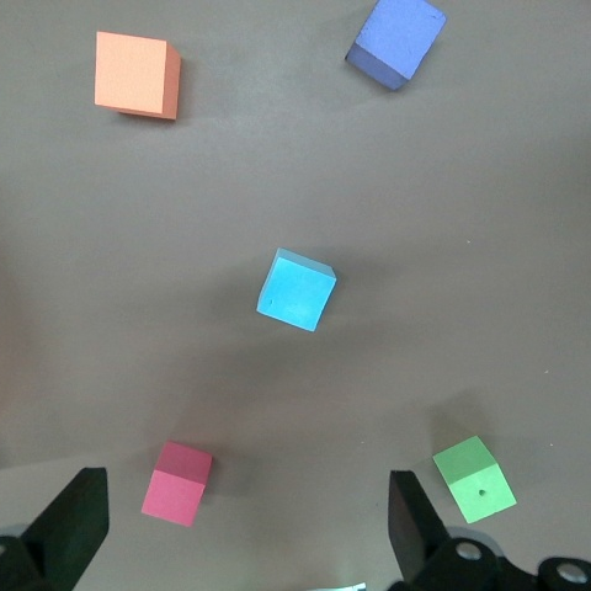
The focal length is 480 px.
[INFO] the crimson cube at (180,483) depth: 52.6cm.
[INFO] grip width for the crimson cube at (180,483): 6.0cm.
